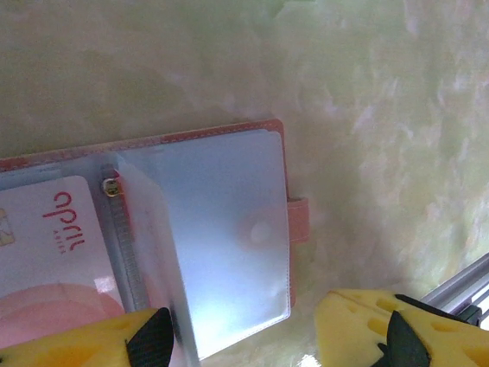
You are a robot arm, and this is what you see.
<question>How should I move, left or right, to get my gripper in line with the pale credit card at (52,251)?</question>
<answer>Left for the pale credit card at (52,251).</answer>
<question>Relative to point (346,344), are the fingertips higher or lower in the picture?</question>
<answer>The fingertips are higher in the picture.</answer>
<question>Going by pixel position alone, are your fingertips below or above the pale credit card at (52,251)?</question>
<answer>In the picture, the fingertips are below the pale credit card at (52,251).</answer>
